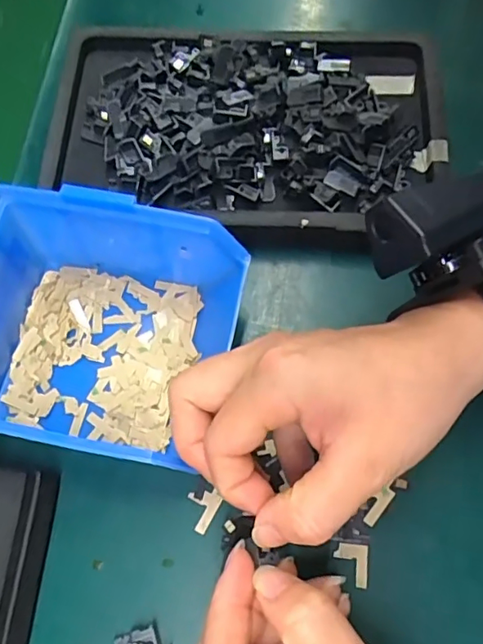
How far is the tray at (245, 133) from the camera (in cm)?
33.4
